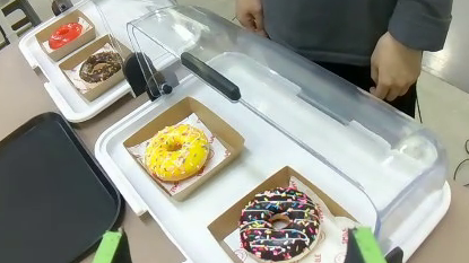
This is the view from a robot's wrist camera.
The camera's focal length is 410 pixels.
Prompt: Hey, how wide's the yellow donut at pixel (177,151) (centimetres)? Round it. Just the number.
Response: 9

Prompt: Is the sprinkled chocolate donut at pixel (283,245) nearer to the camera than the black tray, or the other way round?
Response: sprinkled chocolate donut

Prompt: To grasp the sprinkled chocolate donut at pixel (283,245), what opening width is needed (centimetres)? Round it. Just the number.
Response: 9

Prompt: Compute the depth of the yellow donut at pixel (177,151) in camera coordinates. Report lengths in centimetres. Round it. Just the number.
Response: 55

